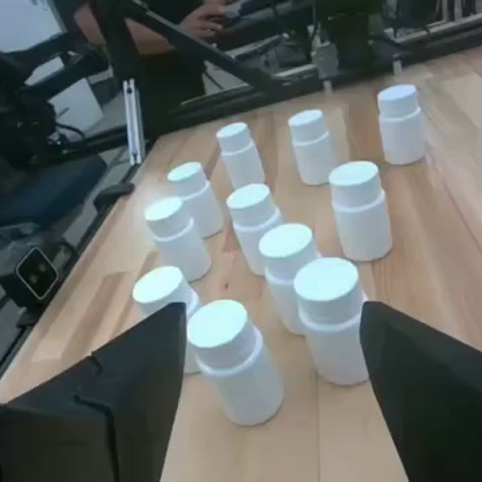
gripper aperture needed for the bottle near (238, 368)?
approximately 3.7 centimetres
What's the biggest dimension of the bottle near (238, 368)?
approximately 7.8 centimetres
